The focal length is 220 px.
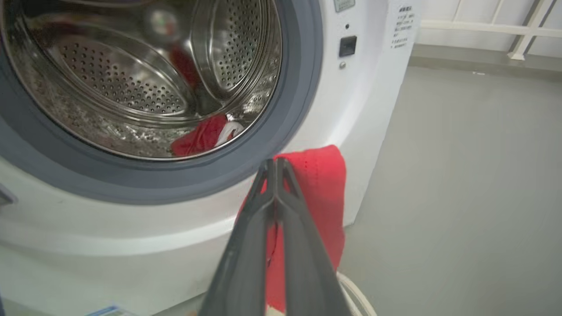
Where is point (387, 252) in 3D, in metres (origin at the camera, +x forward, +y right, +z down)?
(0.543, 0.275, 0.253)

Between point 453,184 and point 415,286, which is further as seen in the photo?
point 453,184

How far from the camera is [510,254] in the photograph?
509 millimetres

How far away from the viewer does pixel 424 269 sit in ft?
1.659

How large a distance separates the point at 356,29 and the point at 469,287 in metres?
0.603

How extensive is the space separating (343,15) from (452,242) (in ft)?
2.038

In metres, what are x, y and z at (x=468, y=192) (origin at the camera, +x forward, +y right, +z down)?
(0.655, 0.589, 0.124)

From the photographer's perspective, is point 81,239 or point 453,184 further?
point 453,184

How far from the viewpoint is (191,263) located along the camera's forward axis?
38.7 centimetres

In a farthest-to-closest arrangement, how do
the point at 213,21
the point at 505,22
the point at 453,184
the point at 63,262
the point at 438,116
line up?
the point at 505,22 → the point at 438,116 → the point at 453,184 → the point at 213,21 → the point at 63,262

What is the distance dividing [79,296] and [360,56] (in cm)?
55.1

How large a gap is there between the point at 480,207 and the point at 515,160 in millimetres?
319

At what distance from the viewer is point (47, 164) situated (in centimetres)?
21.4

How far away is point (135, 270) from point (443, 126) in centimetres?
113.2

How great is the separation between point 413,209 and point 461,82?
104.2 centimetres

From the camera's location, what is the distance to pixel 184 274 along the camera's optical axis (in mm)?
401

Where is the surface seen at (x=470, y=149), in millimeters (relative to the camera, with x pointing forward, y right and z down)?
(794, 722, -13)

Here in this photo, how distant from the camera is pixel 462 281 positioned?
47.8 centimetres

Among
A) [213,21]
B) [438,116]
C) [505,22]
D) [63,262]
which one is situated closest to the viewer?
[63,262]

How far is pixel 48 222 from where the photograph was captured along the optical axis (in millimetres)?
251

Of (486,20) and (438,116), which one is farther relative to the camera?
(486,20)

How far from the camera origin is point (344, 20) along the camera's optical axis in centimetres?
24.5

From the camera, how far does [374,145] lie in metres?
0.388
